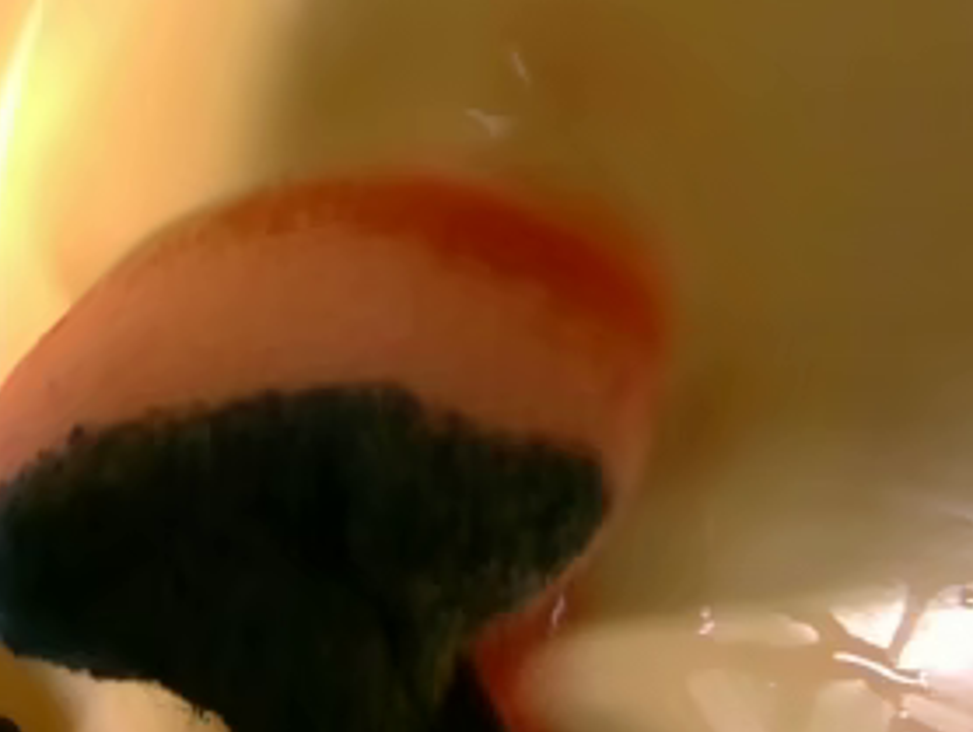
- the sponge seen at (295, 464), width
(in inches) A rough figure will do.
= 2
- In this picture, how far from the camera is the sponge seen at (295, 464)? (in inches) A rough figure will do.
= 3
